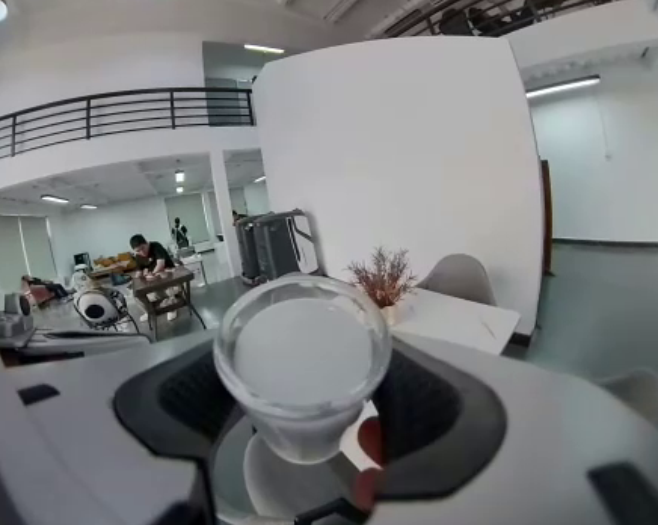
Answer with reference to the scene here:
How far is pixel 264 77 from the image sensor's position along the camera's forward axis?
3.000 meters

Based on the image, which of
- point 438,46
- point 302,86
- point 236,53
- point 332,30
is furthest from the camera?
point 332,30

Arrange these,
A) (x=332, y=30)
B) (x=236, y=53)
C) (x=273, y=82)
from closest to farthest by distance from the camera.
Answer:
(x=273, y=82) → (x=236, y=53) → (x=332, y=30)

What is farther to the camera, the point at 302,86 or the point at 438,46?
the point at 302,86

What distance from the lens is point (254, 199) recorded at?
5.266 m

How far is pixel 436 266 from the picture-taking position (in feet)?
4.062

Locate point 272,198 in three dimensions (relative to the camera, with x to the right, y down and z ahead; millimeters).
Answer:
(-1036, -1170, 3957)

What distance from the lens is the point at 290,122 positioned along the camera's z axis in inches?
110.30

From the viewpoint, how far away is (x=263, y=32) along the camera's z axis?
3.349 metres

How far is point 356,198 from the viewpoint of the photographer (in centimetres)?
228.2

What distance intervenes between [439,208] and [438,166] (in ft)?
1.031

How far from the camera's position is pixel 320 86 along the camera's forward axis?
211.8cm

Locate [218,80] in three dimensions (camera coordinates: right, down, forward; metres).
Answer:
(-2.415, -3.982, 3.647)

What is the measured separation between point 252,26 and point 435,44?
15.805 ft

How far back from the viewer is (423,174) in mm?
1624

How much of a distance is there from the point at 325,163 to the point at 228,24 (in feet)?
14.001

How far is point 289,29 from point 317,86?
151.46 inches

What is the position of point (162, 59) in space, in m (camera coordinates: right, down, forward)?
(-3.062, -3.680, 2.478)

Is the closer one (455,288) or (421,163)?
(455,288)

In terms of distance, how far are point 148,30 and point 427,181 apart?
18.309 feet

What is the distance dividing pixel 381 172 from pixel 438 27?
2.767m

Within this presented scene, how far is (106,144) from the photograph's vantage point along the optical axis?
2294 mm

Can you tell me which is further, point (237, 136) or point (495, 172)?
point (237, 136)
